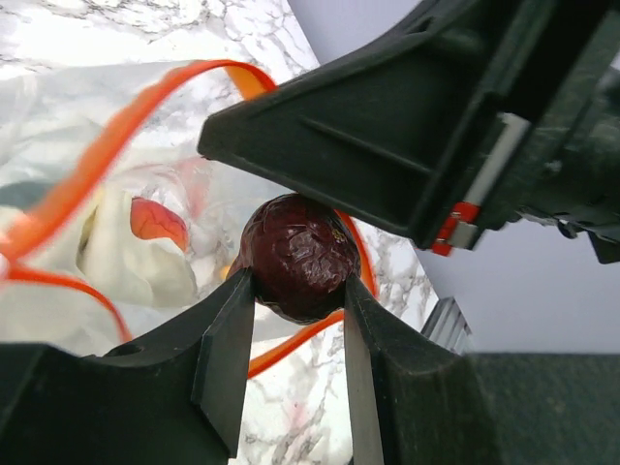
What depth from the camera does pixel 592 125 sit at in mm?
118

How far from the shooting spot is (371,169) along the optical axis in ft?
0.444

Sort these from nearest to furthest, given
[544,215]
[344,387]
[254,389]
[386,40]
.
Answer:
[386,40], [544,215], [254,389], [344,387]

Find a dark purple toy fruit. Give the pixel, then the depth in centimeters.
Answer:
(298, 254), 13.5 centimeters

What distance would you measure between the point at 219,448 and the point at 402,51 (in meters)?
0.123

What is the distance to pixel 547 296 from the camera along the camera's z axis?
68.8cm

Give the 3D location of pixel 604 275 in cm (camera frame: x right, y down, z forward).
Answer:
(48.7, 6.4, 62.4)

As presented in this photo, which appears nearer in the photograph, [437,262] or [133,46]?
[133,46]

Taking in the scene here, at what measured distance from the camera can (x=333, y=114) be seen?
127 mm

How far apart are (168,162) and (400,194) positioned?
1.084 ft

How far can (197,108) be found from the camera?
0.456 m

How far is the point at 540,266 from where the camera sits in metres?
0.674

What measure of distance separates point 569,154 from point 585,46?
0.115 feet

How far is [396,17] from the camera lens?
2.072 feet

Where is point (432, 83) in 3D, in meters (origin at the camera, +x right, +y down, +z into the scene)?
(0.039, -0.050, 0.123)

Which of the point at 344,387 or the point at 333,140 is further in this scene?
the point at 344,387

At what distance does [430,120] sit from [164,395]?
0.372ft

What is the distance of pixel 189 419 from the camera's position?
72mm
